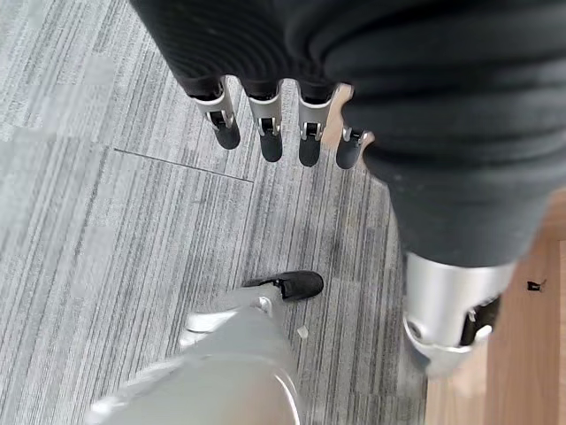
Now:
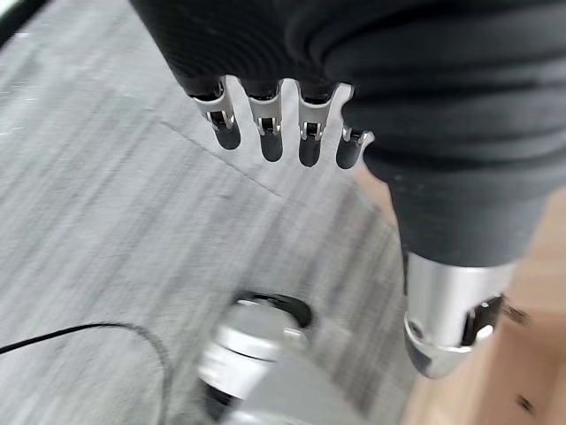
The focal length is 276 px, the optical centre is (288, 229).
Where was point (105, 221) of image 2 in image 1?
[98, 263]
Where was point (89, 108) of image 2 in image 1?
[39, 161]
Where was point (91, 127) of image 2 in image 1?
[48, 179]
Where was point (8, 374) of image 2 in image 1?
out of view
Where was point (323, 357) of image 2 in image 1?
[343, 313]
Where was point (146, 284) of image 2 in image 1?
[159, 306]
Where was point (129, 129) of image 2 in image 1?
[85, 168]
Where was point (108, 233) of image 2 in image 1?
[105, 273]
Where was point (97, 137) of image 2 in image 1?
[58, 187]
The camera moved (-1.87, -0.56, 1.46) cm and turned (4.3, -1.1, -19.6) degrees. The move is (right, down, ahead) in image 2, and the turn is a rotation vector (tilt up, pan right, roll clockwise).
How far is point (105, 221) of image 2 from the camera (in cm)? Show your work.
Same point in image 1: (98, 263)
Lens distortion: small
Without the rotation = (98, 263) rotated by (-4.3, 1.1, 19.6) degrees = (101, 219)
Parallax in x = 101 - 105 = -4 px, too small to triangulate
Estimated depth ≈ 57.8 cm
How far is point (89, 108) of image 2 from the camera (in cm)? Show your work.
Same point in image 1: (39, 161)
Lens distortion: small
Without the rotation = (39, 161) rotated by (-4.3, 1.1, 19.6) degrees = (87, 108)
Parallax in x = 87 - 89 = -2 px, too small to triangulate
Estimated depth ≈ 60.4 cm
